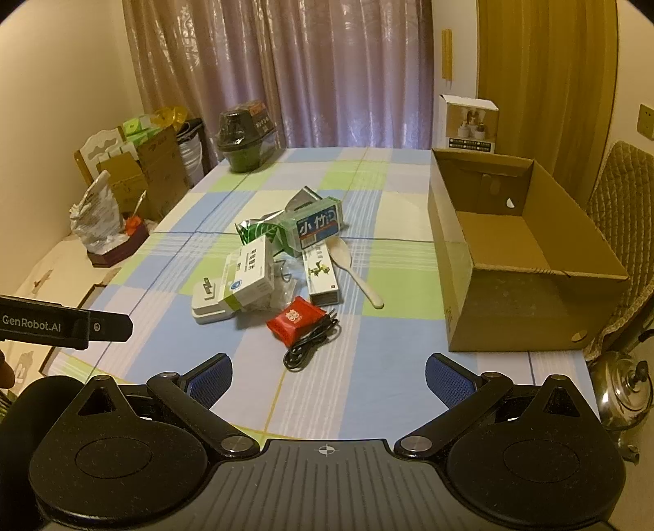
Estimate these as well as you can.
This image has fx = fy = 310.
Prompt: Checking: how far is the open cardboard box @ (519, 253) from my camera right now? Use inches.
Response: 17.3 in

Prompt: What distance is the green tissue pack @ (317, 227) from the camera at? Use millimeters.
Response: 447 mm

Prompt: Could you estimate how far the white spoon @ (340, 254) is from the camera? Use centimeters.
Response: 47.5 cm

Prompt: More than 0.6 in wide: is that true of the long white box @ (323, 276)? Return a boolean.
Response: true

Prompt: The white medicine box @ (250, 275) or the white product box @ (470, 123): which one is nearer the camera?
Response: the white medicine box

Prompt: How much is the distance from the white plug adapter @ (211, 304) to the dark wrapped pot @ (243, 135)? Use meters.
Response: 0.499 m

